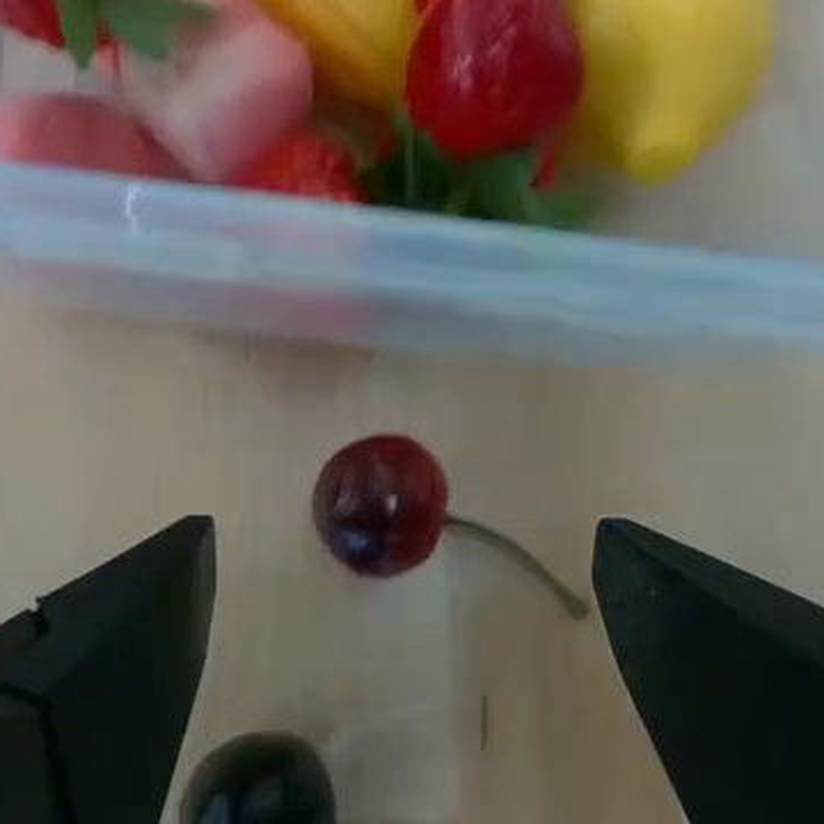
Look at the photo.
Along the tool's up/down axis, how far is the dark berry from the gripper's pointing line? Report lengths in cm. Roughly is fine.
down: 3
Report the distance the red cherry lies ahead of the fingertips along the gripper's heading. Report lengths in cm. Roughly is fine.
1
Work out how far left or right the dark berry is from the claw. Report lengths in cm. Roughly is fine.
left: 2
